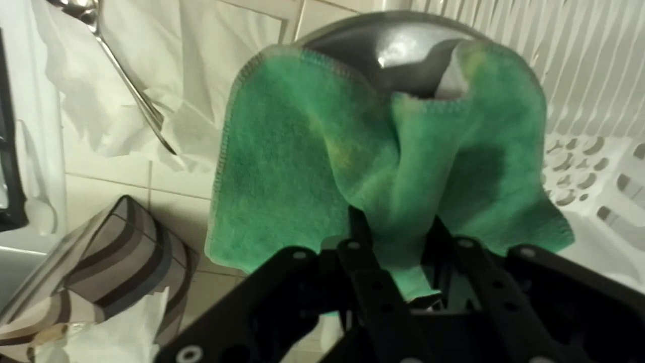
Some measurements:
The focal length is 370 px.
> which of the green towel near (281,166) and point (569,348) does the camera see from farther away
green towel near (281,166)
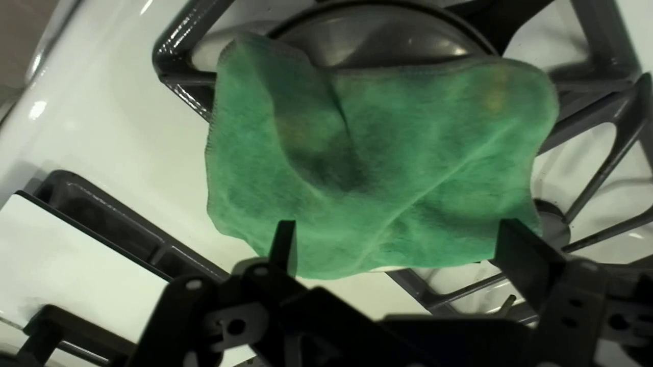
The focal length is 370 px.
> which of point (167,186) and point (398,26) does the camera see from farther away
point (167,186)
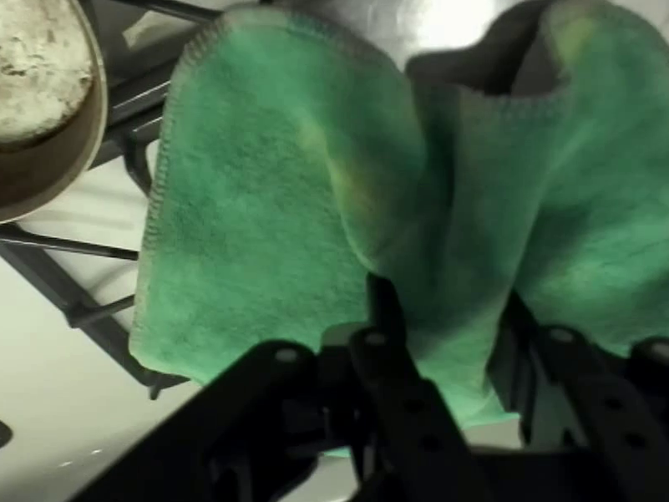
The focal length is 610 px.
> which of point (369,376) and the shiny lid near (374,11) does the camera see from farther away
shiny lid near (374,11)
